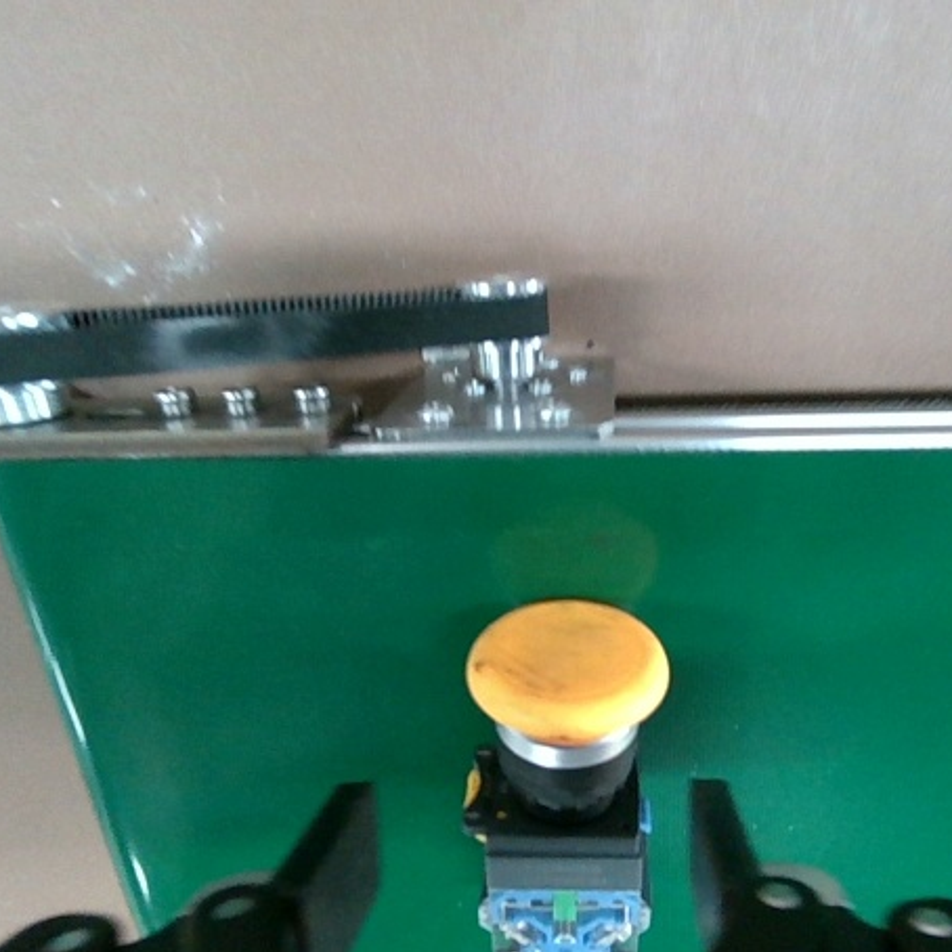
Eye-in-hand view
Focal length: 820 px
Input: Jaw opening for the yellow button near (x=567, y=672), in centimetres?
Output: 3.9 cm
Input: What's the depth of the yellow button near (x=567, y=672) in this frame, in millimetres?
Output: 157 mm
